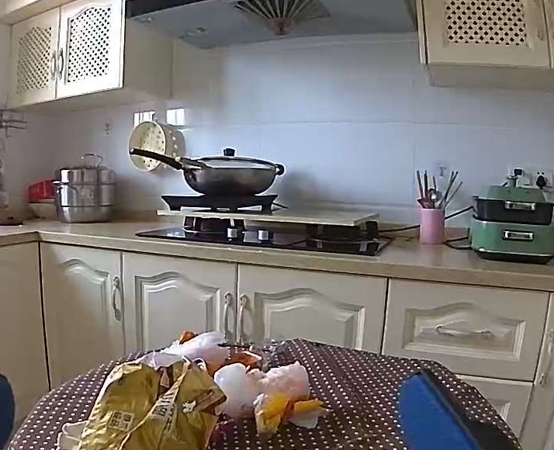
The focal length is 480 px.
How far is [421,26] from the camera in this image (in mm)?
1306

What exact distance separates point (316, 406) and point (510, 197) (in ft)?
2.904

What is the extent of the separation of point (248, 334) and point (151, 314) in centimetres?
33.7

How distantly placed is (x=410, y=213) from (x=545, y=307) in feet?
2.351

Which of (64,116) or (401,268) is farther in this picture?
(64,116)

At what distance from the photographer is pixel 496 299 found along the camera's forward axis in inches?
41.92

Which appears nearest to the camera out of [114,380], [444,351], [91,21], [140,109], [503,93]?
[114,380]

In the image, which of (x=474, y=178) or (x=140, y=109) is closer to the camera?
(x=474, y=178)

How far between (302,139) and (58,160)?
50.99 inches

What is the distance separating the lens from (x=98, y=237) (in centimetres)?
149.8

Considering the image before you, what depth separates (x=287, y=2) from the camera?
1.399m

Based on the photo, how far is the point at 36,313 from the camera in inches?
63.55

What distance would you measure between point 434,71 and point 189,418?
52.49 inches

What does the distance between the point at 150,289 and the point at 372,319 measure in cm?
68.4

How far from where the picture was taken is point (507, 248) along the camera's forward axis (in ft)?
3.796

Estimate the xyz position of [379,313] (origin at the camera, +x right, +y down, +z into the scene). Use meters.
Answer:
(0.260, 0.218, 1.180)

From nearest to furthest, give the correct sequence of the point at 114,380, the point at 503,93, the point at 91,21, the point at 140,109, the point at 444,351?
the point at 114,380 → the point at 444,351 → the point at 503,93 → the point at 91,21 → the point at 140,109

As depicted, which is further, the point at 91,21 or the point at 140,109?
the point at 140,109

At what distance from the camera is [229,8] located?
4.816ft

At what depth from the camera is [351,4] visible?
1.389 metres

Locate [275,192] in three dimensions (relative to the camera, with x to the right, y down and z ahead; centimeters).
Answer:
(-0.4, -12.7, 185.7)

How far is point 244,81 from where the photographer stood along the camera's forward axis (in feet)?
6.202

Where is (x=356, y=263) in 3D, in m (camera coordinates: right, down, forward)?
(0.200, 0.094, 1.190)
